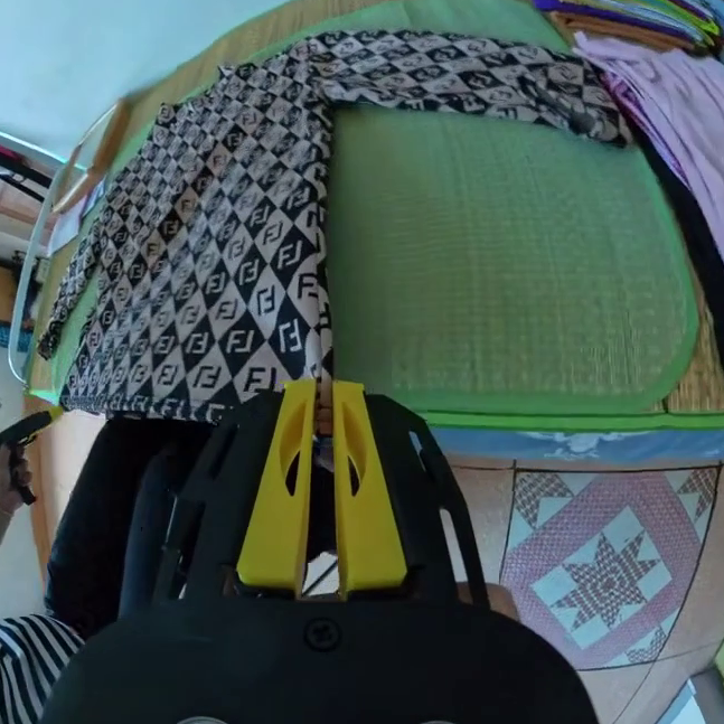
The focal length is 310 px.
Question: Relative to the camera, is the spot at pixel 608,355 nearer than the spot at pixel 510,514? Reply YES or NO.
Answer: YES

Question: If you stretched a string from the spot at pixel 529,184 straight to the spot at pixel 542,598, how long would it be? Report lengths in metres. No need to be exact.
Answer: Around 0.96 m, point to point.

Question: Determine whether the spot at pixel 581,331 is located at a distance greater than 0.1 m from the camera. Reply YES or NO.
Answer: YES

Question: does the camera sit more than 0.2 m from the spot at pixel 576,197
Reply YES or NO.
Answer: YES

Question: How far into the scene is the spot at pixel 542,598, counting from the camera? Report lengths in metres. No need to be exact.
Answer: I'd estimate 0.65 m.

Question: Could you tell me how far apart the spot at pixel 576,197 and the spot at pixel 510,514 really are? Report lengths in metres. No need to be exact.
Answer: Around 0.76 m, point to point.

